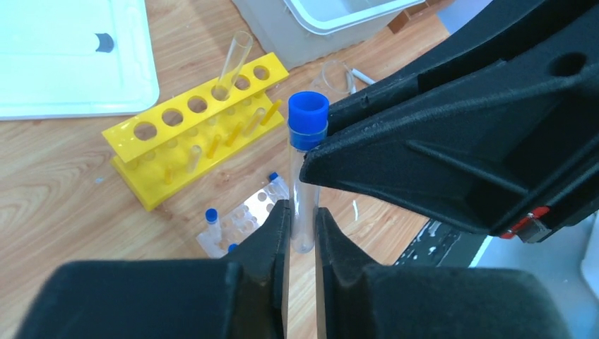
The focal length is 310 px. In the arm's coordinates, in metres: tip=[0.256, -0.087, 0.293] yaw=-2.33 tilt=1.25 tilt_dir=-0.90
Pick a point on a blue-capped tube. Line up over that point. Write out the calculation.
Blue-capped tube: pixel (309, 102)
Spot straight below the gripper: (303, 210)
Offset right in the picture ~ -0.023 m
Offset up in the picture ~ 0.020 m
Picture right, in the arm's axes = (cos(yaw), sin(yaw)) = (cos(-2.33), sin(-2.33)) = (-0.688, -0.725)
Picture up, in the arm's axes = (-sin(yaw), cos(yaw)) = (0.725, -0.688)
Move = offset right * picture right + offset up * picture up = -0.023 * (-0.688, -0.725) + 0.020 * (0.725, -0.688) = (0.030, 0.003) m
New position = tip + move = (0.256, -0.087) + (0.030, 0.003) = (0.286, -0.084) m
Length of the move = sqrt(0.030**2 + 0.003**2) = 0.030 m
Already lined up (within 0.02 m)? 0.030 >= 0.02, so no
